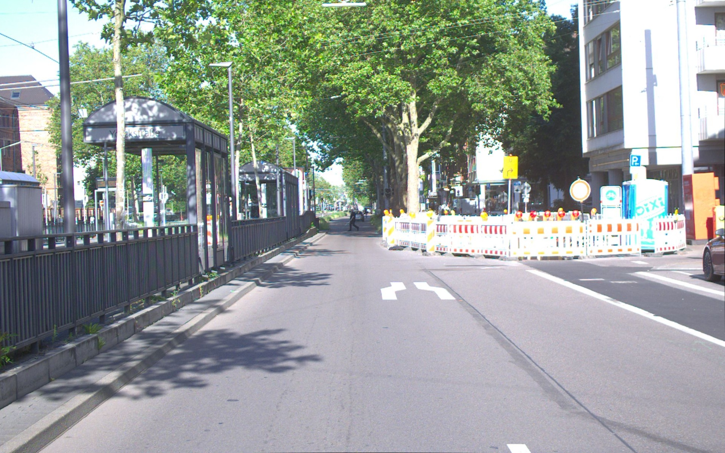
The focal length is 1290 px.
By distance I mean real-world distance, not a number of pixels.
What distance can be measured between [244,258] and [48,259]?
54.5 feet

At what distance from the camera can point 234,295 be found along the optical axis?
2076 centimetres

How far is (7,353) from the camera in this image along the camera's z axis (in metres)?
9.35

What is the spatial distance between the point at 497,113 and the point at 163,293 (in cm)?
5381

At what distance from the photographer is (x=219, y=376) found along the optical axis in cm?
1158

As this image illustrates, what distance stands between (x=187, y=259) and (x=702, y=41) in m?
38.9

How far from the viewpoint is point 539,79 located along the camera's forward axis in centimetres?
6242

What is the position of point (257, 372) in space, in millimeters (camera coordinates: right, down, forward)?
(-949, 1381, 11955)

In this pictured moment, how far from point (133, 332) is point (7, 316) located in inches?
165

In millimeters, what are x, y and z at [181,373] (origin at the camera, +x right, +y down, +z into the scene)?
(-1632, 1372, 11827)

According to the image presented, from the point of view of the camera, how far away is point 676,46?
2101 inches

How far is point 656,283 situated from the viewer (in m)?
25.1

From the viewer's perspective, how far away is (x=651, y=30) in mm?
53356

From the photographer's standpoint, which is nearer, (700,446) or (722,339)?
(700,446)

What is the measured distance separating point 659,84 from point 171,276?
39.5 meters

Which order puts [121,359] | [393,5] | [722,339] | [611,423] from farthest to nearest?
[393,5] > [722,339] > [121,359] > [611,423]

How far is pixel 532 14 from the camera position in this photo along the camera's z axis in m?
68.2

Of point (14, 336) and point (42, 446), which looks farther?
point (14, 336)

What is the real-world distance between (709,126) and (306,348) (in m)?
42.6

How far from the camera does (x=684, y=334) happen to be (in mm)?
15524

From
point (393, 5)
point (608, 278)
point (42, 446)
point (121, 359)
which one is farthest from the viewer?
point (393, 5)

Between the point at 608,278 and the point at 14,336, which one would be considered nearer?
the point at 14,336

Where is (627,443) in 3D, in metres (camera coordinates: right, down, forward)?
(1.75, 1.44, 8.47)
